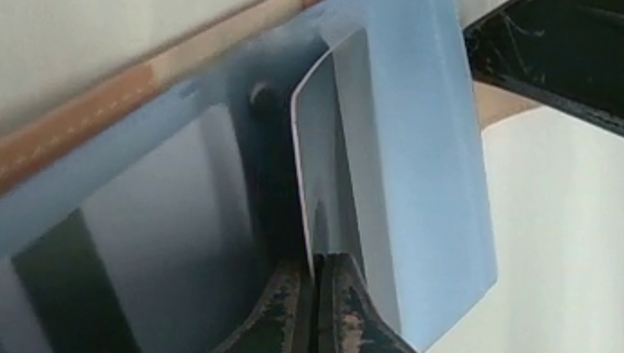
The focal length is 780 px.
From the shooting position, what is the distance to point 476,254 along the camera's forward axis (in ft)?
0.700

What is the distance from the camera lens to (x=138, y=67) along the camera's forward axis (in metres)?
0.121

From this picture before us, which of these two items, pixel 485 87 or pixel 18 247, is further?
pixel 485 87

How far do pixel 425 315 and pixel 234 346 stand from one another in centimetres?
10.4

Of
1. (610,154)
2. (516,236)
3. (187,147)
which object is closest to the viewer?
(187,147)

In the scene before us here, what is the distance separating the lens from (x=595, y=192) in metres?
0.323

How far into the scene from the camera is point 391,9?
172 millimetres

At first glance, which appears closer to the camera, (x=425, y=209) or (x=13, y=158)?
(x=13, y=158)

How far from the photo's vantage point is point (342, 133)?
0.157 m

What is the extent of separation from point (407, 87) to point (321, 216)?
4.3 cm

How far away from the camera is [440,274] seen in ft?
0.650

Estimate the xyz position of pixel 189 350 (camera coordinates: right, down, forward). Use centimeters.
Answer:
(-2.0, 2.9, 13.0)

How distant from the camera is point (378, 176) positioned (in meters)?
0.169

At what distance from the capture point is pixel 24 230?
0.345ft

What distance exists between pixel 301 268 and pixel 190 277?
1.9 cm

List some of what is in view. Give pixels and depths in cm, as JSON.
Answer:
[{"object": "pale card", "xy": [330, 125], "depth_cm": 15.2}]

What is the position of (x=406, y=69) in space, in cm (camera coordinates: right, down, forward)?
(2.1, -2.4, 17.6)

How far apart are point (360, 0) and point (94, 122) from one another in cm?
7.1
